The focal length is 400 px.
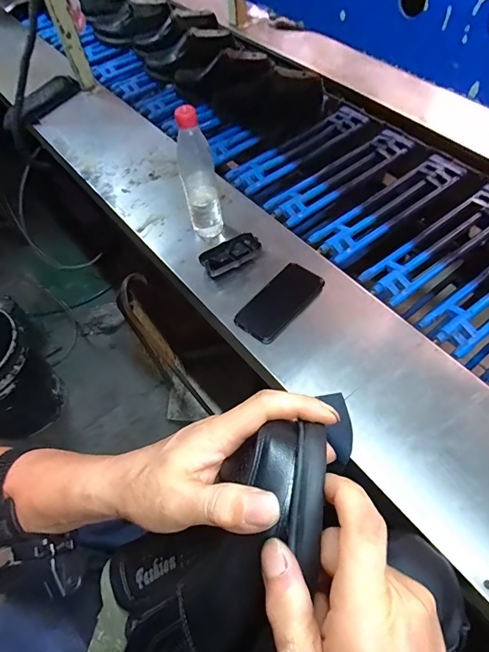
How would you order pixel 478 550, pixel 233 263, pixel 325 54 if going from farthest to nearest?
pixel 325 54
pixel 233 263
pixel 478 550

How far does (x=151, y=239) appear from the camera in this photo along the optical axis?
82.4 centimetres

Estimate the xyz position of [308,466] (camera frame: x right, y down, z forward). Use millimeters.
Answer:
(36, 79, 215)

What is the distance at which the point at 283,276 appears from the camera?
730mm

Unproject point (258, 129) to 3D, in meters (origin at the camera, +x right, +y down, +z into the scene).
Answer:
(0.040, -0.526, 1.146)

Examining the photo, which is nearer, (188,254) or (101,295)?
(188,254)

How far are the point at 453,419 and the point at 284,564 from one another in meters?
0.46

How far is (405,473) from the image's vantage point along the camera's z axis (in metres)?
0.51

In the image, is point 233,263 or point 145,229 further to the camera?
point 145,229

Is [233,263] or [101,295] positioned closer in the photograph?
[233,263]

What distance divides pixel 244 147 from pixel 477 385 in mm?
806

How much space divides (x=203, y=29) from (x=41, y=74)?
26.14 inches

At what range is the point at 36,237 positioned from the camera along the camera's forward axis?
147.4cm

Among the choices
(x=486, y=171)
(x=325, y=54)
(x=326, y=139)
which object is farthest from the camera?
(x=325, y=54)

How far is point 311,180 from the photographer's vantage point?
0.95 m

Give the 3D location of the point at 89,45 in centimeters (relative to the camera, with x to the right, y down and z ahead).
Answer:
(-52.7, -94.5, 148.4)

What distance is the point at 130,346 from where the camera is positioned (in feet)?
5.27

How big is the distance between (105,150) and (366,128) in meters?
0.65

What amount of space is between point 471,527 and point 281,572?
415mm

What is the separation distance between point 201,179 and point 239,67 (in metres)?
0.56

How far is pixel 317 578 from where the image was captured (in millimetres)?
187

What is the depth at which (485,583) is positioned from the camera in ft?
1.43

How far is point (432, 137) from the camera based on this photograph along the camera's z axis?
40.84 inches
